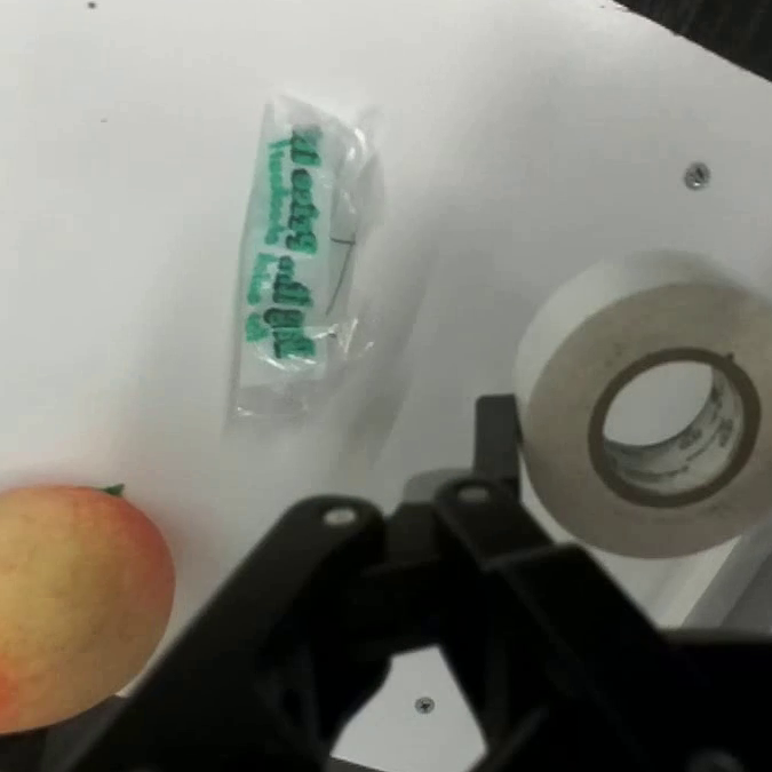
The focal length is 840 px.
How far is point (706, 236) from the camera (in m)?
0.268
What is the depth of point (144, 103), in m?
0.240
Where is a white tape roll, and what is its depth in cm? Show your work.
Pixel: (551, 339)
Edge pixels: (653, 250), (689, 555)
Apparent size = sqrt((689 - 653)^2 + (555 - 250)^2) = 307 px
Physical size ≈ 6.0 cm
Distance from the camera = focal length * physical size / apparent size = 840 * 6.0 / 307 = 16.4 cm
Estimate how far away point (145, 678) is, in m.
0.087
